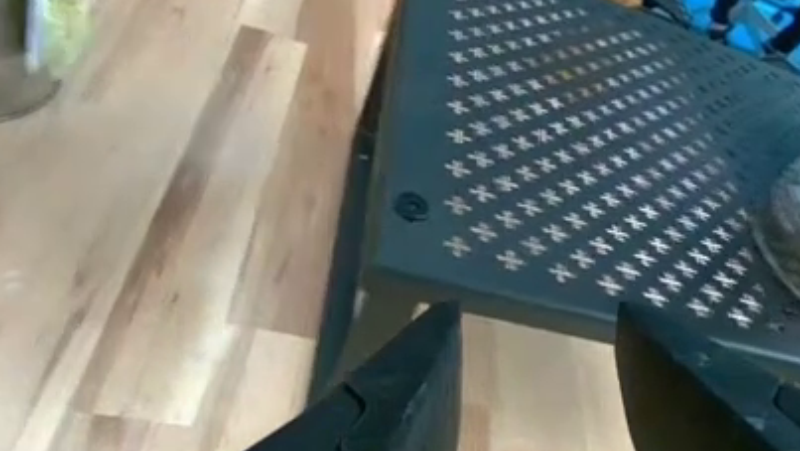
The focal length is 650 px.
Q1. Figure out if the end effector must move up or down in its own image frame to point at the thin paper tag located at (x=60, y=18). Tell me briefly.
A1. Up, as the camera sees it.

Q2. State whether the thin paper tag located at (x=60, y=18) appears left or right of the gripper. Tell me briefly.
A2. Left!

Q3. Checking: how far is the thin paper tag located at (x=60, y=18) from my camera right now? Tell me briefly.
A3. It's roughly 291 mm from the lens.

